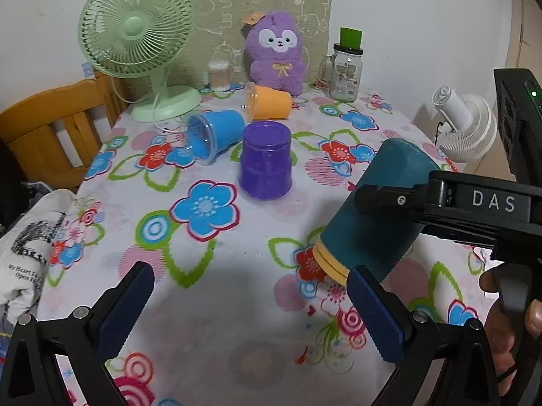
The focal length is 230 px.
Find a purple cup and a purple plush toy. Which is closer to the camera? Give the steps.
Purple cup: at (266, 166), depth ≈ 24.9 cm
Purple plush toy: at (272, 44), depth ≈ 44.9 cm
Depths: 24.9 < 44.9
Closer: purple cup
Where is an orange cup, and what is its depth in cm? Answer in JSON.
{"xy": [264, 103], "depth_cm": 38.7}
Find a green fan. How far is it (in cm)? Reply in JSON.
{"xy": [136, 20], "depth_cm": 26.3}
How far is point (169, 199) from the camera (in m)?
0.292
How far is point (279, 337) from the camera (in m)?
0.175
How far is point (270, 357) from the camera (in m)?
0.162
